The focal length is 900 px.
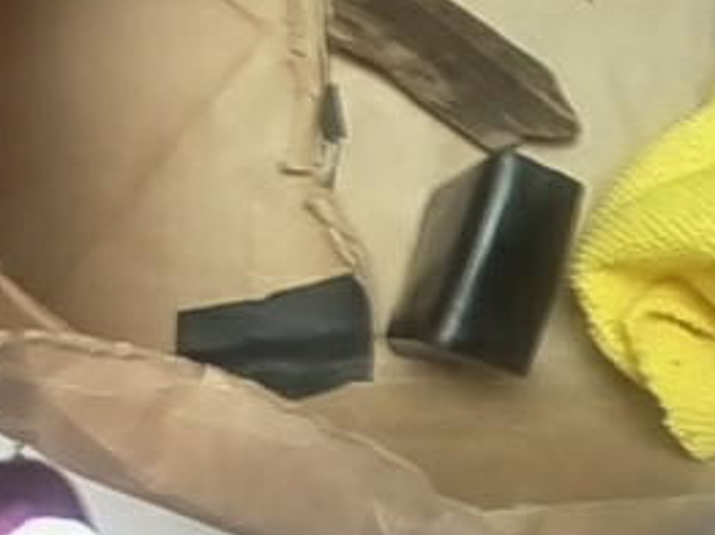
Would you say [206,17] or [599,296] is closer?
[599,296]

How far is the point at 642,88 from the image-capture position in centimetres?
22.1

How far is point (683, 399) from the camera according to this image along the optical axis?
190 mm

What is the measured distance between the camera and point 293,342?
21.9 cm

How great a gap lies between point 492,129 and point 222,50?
7.1cm

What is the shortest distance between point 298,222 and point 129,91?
5.4cm

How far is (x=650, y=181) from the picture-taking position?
0.195 metres

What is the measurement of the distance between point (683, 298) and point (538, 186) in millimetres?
41

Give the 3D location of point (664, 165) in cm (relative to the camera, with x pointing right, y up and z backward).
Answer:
(6.8, 2.2, -19.4)

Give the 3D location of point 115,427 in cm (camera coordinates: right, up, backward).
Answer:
(-2.8, -1.9, -10.7)

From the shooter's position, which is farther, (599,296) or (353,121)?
(353,121)

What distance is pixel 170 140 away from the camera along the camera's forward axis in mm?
226

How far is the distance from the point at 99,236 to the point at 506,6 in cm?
11.7

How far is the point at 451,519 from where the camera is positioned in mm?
105

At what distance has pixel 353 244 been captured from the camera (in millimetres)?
222

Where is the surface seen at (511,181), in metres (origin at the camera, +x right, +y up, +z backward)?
(0.031, 0.017, -0.181)

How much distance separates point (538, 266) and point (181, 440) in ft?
0.314

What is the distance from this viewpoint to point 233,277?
0.223 m

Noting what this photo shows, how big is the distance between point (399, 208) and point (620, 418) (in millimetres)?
73

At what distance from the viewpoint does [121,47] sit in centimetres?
22.7
